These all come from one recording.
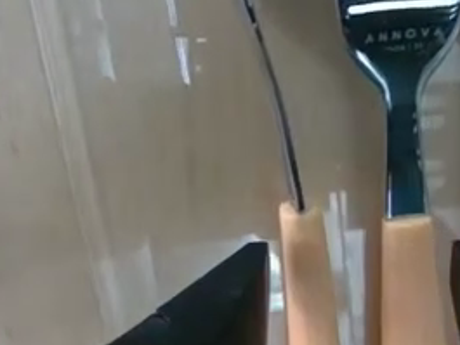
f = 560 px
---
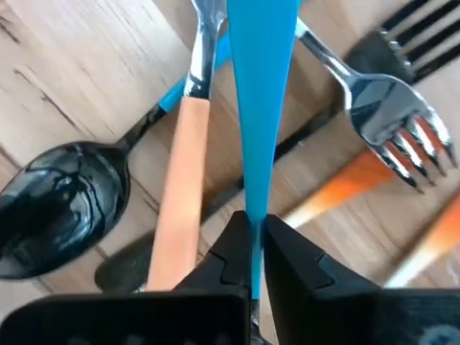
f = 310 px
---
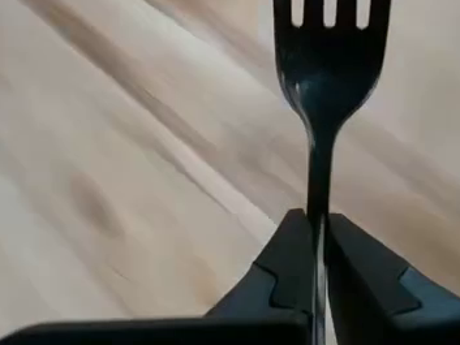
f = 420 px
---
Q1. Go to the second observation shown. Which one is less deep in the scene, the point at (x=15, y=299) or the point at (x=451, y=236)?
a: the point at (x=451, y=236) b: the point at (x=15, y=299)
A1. a: the point at (x=451, y=236)

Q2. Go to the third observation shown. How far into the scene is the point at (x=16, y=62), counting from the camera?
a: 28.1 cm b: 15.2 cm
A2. a: 28.1 cm

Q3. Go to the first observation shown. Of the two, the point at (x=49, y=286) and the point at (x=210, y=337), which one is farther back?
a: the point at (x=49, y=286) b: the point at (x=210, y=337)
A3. a: the point at (x=49, y=286)

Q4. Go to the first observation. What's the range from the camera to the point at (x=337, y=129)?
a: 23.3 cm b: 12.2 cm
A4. b: 12.2 cm

